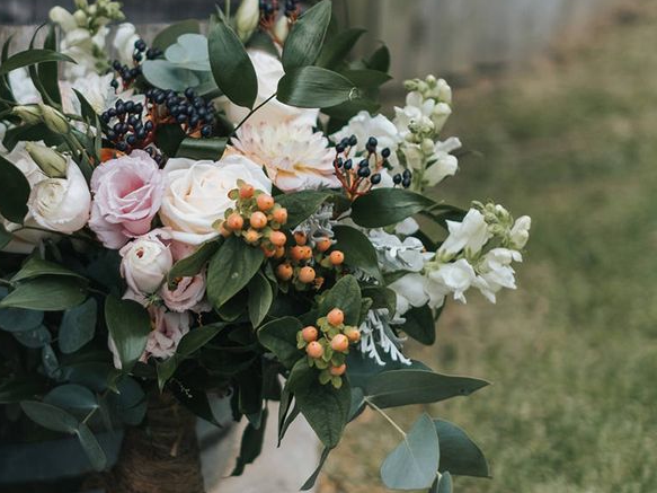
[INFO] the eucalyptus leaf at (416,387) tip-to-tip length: 7.4 centimetres
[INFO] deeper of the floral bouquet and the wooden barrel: the wooden barrel
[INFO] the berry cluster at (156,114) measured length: 7.0 centimetres
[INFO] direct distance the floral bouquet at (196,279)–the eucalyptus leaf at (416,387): 14.8 centimetres
